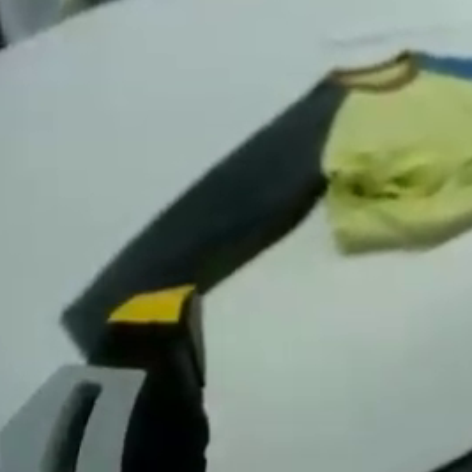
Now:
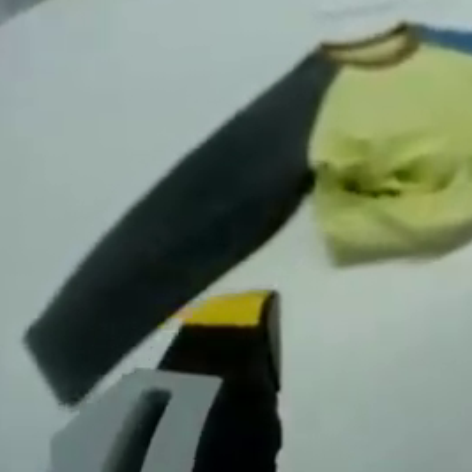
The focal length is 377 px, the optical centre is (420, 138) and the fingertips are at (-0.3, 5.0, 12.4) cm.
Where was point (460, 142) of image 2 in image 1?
[451, 154]
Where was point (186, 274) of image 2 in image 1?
[207, 265]
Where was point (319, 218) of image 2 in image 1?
[330, 216]
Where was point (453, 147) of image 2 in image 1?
[445, 159]
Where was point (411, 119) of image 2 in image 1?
[409, 135]
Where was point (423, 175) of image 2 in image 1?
[418, 182]
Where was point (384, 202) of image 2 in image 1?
[384, 203]
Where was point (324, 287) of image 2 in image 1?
[332, 273]
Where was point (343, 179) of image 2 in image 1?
[351, 184]
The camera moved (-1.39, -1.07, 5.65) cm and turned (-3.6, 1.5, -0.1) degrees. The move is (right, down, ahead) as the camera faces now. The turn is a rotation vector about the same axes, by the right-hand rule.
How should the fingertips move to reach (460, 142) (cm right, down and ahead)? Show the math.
In image 1: (451, 154)
Lens distortion: small
With the camera's turn undone = (451, 154) rotated by (3.6, -1.5, 0.1) degrees = (441, 130)
Disparity in x = 441 - 460 = -19 px
Pixels from centre = 441 - 420 = 21 px
Depth = (focal length * move right - pixels from centre * move ahead) / disparity = (377 * (-1.39) - 21 * 5.65) / (-19) = (-524.03 - 118.65) / (-19) = -642.68 / (-19) = 33.8 cm
Right of the camera = (x - centre x) * depth / focal length = (460 - 420) * 33.8 / 377 = 3.6 cm
Down from the camera = (y - centre y) * depth / focal length = (142 - 138) * 33.8 / 377 = 0.4 cm
Offset = (right, down, depth) - fingertips = (3.6, 0.4, 33.8) - (-0.3, 5.0, 12.4) = (3.9, -4.6, 21.4) cm
Between the fingers? no
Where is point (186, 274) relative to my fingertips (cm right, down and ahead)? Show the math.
In image 1: (207, 265)
Lens distortion: too large to triangulate
Depth ~ 23.0 cm
Right of the camera ~ -17.6 cm
Down from the camera ~ 10.2 cm
Offset = (right, down, depth) - fingertips = (-17.6, 10.2, 23.0) - (-0.3, 5.0, 12.4) = (-17.3, 5.2, 10.6) cm
Between the fingers? no
